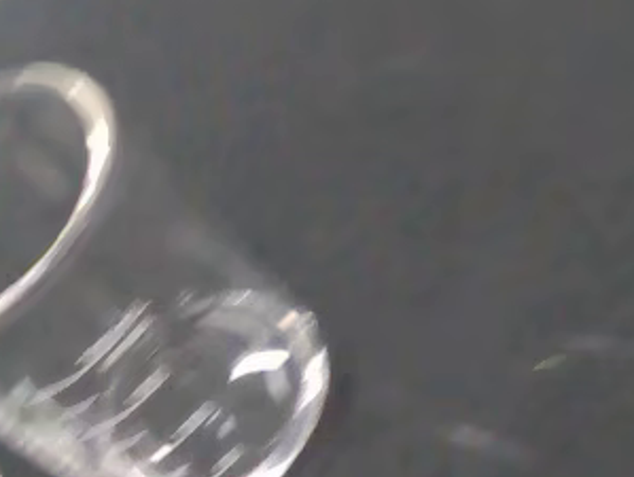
is the camera less than 70 cm away from the spot at pixel (x=283, y=401)
yes
Estimate depth: the spot at pixel (x=87, y=96). (in centimeters) Round it. Tell me briefly.
Somewhere near 27 cm.
More than 30 cm between the camera and the spot at pixel (x=242, y=32)?
yes
what is distance of the spot at pixel (x=626, y=295) to the camera
(in centimeters) Round it. Tell me briefly.
Maybe 29 cm.
Camera distance of the spot at pixel (x=1, y=268) (centimeters)? Round it. Tell me briefly.
Roughly 31 cm from the viewpoint.
